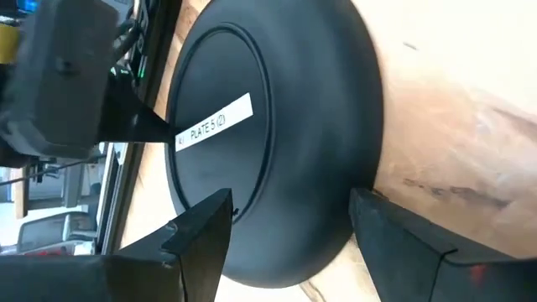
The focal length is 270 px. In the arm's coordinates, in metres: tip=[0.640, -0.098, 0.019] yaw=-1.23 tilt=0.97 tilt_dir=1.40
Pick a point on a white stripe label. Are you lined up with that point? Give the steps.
White stripe label: at (237, 111)
Spot straight below the gripper: (306, 200)
Gap right in the image ≈ -0.051 m
Gap up in the image ≈ 0.046 m
Image right, in the arm's axes = (cos(yaw), sin(yaw)) = (cos(-1.23), sin(-1.23)) = (0.334, -0.942)
Image up, in the arm's axes = (-sin(yaw), cos(yaw)) = (0.942, 0.334)
Move = gap right · image right + gap up · image up = -0.051 · (0.334, -0.942) + 0.046 · (0.942, 0.334) = (0.026, 0.063) m
Goal = tip + move = (0.640, -0.098) + (0.026, 0.063) = (0.666, -0.035) m
Length of the move = √(0.026² + 0.063²) = 0.068 m
Lined up (within 0.02 m)? 0.068 ≥ 0.02, so no
